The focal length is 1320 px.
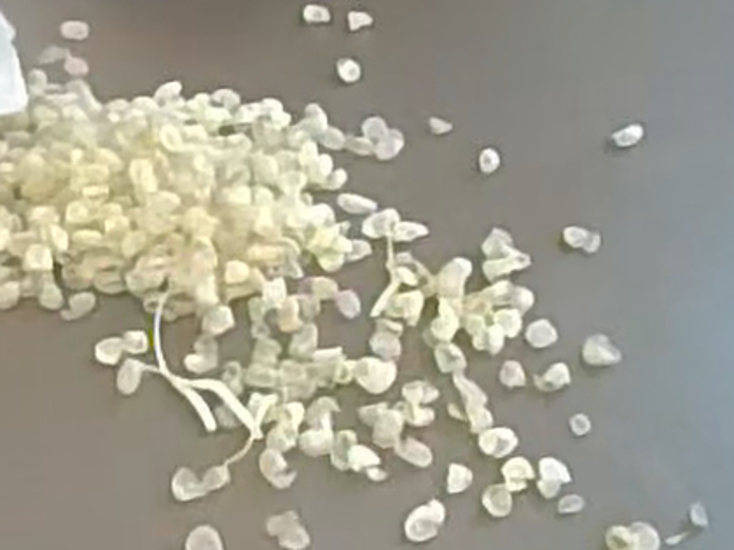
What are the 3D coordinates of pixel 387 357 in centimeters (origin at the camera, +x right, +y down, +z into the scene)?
(0.6, 2.5, 39.6)

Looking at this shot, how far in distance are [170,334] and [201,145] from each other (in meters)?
0.08

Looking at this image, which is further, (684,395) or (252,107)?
(252,107)

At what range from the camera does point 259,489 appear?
1.185ft

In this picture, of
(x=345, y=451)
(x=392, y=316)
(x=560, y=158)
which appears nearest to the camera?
(x=345, y=451)

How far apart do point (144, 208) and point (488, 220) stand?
0.373 ft

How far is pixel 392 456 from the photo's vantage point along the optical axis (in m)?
0.37

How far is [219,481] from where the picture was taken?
14.20 inches

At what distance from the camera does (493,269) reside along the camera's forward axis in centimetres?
42.3

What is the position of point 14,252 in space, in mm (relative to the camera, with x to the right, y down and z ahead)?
(-111, -7, 408)

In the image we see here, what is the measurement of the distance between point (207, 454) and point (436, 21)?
0.22 m

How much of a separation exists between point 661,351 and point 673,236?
5.3 cm

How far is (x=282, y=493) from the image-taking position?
0.36 m

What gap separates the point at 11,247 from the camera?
0.41 meters

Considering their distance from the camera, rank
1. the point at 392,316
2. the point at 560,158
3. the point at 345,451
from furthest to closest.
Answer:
the point at 560,158
the point at 392,316
the point at 345,451

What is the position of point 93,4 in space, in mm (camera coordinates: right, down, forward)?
(-107, -106, 510)

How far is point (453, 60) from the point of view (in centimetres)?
49.9

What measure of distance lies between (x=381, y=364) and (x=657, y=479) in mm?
85

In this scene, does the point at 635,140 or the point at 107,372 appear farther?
the point at 635,140

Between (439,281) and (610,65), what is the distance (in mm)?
138

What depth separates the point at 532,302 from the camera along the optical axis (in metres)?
0.41

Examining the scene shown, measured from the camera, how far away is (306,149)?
453mm

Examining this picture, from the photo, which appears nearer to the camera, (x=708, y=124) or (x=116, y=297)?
(x=116, y=297)
